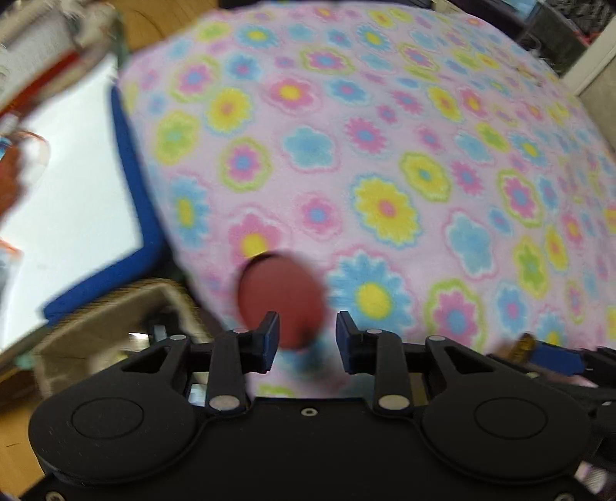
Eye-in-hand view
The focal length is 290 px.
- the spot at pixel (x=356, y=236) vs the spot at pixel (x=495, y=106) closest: the spot at pixel (x=356, y=236)
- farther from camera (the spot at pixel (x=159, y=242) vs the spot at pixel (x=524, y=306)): the spot at pixel (x=159, y=242)
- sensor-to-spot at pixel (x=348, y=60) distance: 31.4 cm
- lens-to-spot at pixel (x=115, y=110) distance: 34.0 cm
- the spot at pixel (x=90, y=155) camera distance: 31.8 cm
